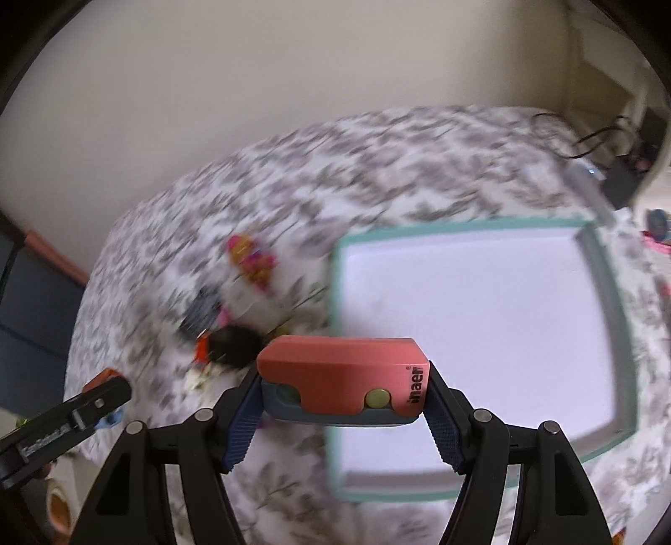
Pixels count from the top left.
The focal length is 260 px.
The nearer to the camera, of the point at <425, 401> and the point at <161, 298>, is the point at <425, 401>.
The distance from the camera to the point at <312, 193> comes out to 33 cm.
The camera sees the point at <328, 107> at a depth of 40 cm.
The straight-line distance between the point at <425, 401> and the point at <456, 238> is 19 cm.
Of the two, the point at <328, 494> and the point at <220, 419>, the farther is the point at <328, 494>.
